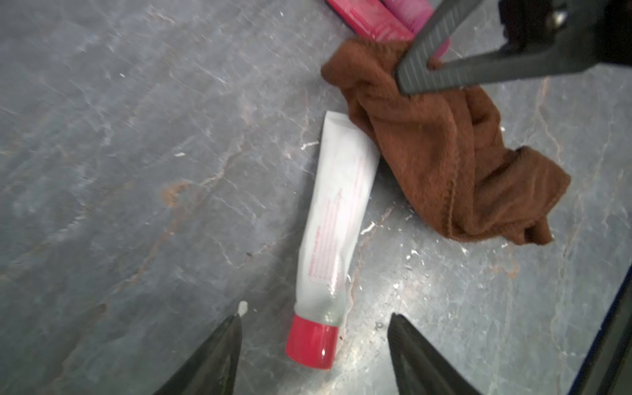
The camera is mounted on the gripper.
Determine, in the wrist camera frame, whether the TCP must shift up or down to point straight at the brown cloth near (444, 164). up
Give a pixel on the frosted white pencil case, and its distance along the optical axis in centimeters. not visible
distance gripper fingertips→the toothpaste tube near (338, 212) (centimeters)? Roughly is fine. 6
